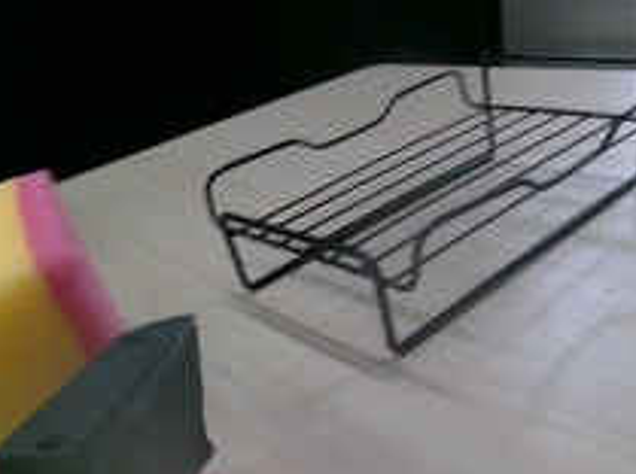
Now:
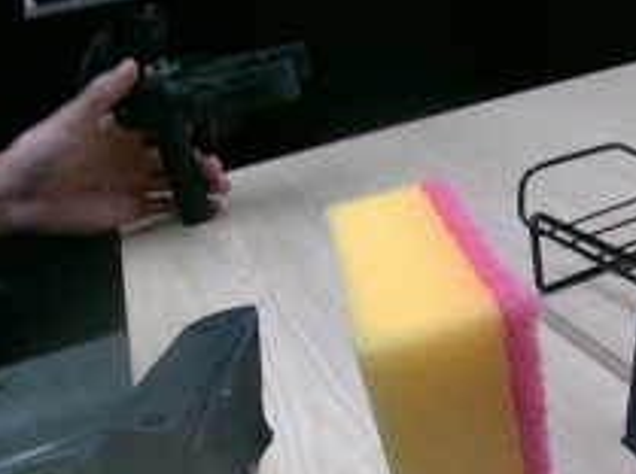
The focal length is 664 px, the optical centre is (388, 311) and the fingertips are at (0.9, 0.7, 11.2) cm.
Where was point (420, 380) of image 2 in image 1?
out of view
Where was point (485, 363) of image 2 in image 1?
[35, 323]
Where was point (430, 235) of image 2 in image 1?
[0, 220]
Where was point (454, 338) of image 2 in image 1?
out of view
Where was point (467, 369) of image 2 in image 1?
[16, 333]
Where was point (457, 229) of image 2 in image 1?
[29, 209]
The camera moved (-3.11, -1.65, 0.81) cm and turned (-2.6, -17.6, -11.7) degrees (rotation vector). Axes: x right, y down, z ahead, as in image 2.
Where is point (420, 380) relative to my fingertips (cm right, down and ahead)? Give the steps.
Same point in image 1: out of view, so can't triangulate
Depth ≈ 8.9 cm
Right of the camera = (x − centre x) × depth ÷ focal length = (420 − 388) × 8.9 ÷ 664 = 0.4 cm
Down from the camera = (y − centre y) × depth ÷ focal length = (380 − 311) × 8.9 ÷ 664 = 0.9 cm
Offset = (right, down, depth) − fingertips = (0.4, 0.9, 8.9) − (0.9, 0.7, 11.2) = (-0.5, 0.2, -2.3) cm
Between the fingers? yes
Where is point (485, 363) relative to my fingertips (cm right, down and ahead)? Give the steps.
Same point in image 1: (35, 323)
Lens distortion: small
Without the rotation = (35, 323) rotated by (2.6, 17.6, 11.7) degrees = (272, 248)
Disparity in x = 272 − 485 = -213 px
Pixels from centre = 272 − 388 = -116 px
Depth = (focal length × move right − pixels from centre × move ahead) ÷ disparity = (664 × (-3.11) − (-116) × 0.81) ÷ (-213) = (-2065.04 − (-93.96)) ÷ (-213) = -1971.08 ÷ (-213) = 9.3 cm
Right of the camera = (x − centre x) × depth ÷ focal length = (485 − 388) × 9.3 ÷ 664 = 1.4 cm
Down from the camera = (y − centre y) × depth ÷ focal length = (363 − 311) × 9.3 ÷ 664 = 0.7 cm
Offset = (right, down, depth) − fingertips = (1.4, 0.7, 9.3) − (0.9, 0.7, 11.2) = (0.5, 0.0, -1.9) cm
Between the fingers? yes
